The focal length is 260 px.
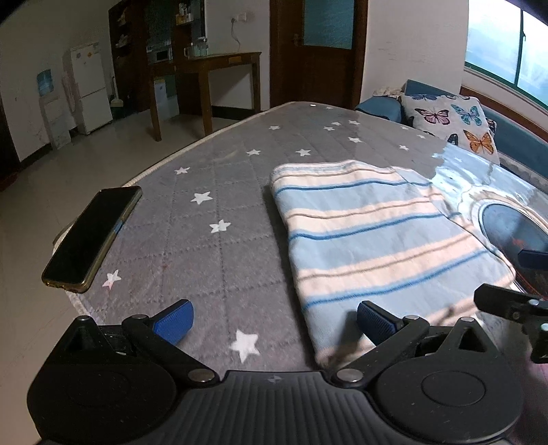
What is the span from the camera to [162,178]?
341 mm

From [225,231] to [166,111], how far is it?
3764mm

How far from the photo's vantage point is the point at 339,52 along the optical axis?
1766mm

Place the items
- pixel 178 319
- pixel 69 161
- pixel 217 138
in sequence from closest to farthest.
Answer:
pixel 178 319, pixel 217 138, pixel 69 161

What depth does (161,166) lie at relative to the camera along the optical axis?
373 mm

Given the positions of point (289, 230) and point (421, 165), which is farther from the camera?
point (421, 165)

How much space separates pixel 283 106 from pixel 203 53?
2.081 m

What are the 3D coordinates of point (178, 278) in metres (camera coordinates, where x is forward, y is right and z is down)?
(0.214, -0.085, 0.033)

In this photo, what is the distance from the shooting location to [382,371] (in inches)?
2.49

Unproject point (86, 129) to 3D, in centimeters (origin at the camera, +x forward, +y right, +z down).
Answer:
(274.9, -281.0, -167.1)

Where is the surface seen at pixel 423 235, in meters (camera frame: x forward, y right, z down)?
(0.214, 0.140, -0.006)

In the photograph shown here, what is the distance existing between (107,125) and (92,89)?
67.1cm

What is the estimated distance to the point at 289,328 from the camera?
0.592 ft

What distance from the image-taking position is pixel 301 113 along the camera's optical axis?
0.564 m

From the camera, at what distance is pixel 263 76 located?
2.108m

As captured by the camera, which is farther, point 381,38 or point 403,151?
point 381,38

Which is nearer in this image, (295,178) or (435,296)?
(435,296)

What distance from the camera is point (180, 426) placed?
41 millimetres

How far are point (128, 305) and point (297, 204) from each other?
7.07 inches

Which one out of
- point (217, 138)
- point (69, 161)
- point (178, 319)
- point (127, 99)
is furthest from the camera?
point (127, 99)

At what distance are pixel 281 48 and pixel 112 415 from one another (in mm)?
2605

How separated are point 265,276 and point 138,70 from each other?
14.448ft

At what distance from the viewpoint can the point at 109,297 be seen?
0.640 ft
